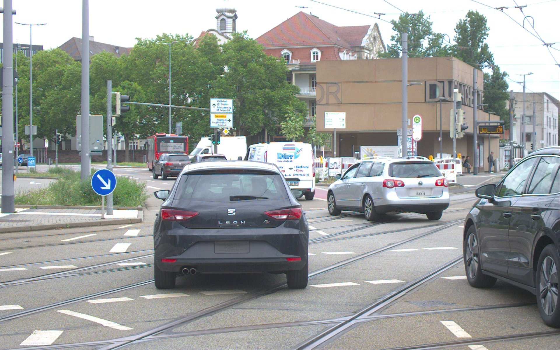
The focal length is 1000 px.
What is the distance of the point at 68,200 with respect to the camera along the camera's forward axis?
2976cm

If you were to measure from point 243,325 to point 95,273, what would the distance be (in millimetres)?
4467

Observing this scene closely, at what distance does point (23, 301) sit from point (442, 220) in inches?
555

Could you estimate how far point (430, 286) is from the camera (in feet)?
38.3

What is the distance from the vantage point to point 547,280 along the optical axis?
30.0 feet

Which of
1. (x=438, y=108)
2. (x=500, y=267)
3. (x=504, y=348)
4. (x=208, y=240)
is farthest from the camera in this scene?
(x=438, y=108)

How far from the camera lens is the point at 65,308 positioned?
997 centimetres

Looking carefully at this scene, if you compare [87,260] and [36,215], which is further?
[36,215]

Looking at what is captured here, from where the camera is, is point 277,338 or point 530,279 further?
point 530,279

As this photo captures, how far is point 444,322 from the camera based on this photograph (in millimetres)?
9163

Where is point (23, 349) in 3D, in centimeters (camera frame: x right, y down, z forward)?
(-202, 140, 791)

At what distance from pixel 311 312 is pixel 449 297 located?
182cm

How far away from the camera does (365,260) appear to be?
14344 mm

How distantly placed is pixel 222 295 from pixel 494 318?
298 cm

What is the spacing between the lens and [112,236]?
1829 cm

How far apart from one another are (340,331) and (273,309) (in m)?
1.27

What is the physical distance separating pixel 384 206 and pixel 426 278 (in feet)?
33.7

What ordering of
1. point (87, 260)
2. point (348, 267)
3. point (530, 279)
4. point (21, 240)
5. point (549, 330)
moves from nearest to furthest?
point (549, 330) < point (530, 279) < point (348, 267) < point (87, 260) < point (21, 240)

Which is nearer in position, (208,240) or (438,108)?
(208,240)

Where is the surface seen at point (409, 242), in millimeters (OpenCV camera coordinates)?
(2285, 1224, 17419)

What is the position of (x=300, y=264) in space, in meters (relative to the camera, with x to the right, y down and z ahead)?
(0.23, 0.95, 10.35)

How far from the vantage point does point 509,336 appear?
8.51 meters

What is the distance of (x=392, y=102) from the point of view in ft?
213
